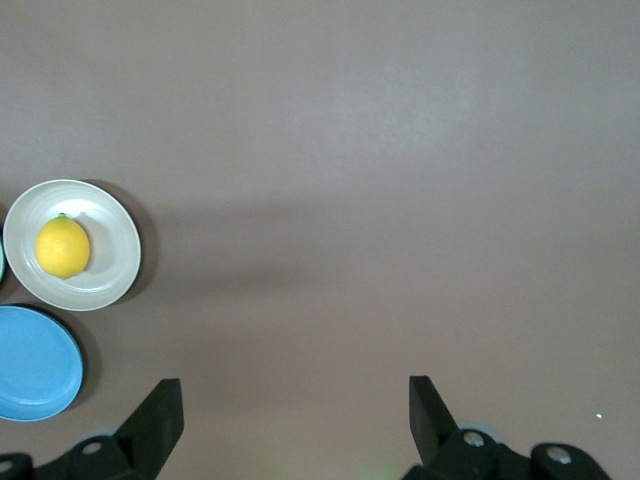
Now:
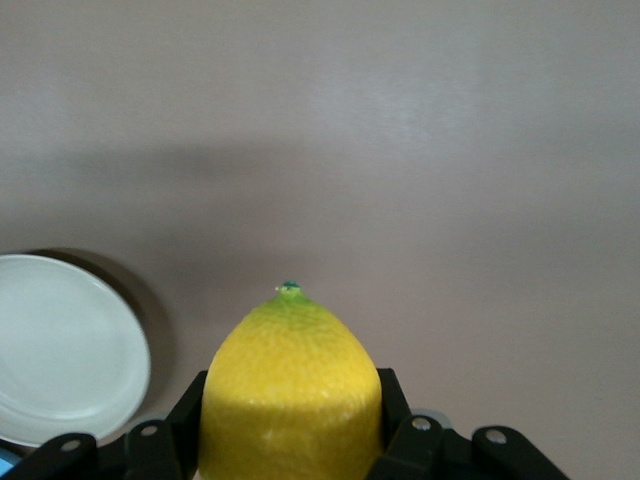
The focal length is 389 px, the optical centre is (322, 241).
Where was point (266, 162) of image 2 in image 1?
[205, 117]
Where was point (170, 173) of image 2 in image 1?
[148, 125]
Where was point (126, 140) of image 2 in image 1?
[122, 105]
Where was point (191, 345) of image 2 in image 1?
[161, 238]
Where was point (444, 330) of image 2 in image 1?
[325, 228]
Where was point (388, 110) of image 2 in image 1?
[277, 84]
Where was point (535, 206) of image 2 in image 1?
[376, 143]
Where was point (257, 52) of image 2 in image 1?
[198, 52]
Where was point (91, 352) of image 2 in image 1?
[99, 240]
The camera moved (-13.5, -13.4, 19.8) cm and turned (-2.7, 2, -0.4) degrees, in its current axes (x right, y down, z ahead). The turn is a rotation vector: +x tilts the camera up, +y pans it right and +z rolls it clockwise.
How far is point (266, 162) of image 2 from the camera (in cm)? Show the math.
In image 1: (205, 117)
Lens distortion: small
With the camera's turn undone = (205, 117) rotated by (2.7, -2, 0.4) degrees = (189, 94)
Parallax in x = 189 - 266 = -77 px
Pixels from centre = 189 - 322 = -133 px
Depth = (focal length × move right - pixels from centre × move ahead) / parallax = (389 × (-13.5) - (-133) × 19.8) / (-77) = (-5251.5 - (-2633.4)) / (-77) = -2618.1 / (-77) = 34.0 cm
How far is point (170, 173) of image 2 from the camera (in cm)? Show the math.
In image 1: (148, 125)
Lens distortion: small
With the camera's turn undone = (148, 125) rotated by (2.7, -2, 0.4) degrees = (129, 101)
Parallax in y = 101 - 173 = -72 px
Pixels from centre = 101 - 241 = -140 px
Depth = (focal length × move down - pixels from centre × move ahead) / parallax = (389 × (-13.4) - (-140) × 19.8) / (-72) = (-5212.6 - (-2772)) / (-72) = -2440.6 / (-72) = 33.9 cm
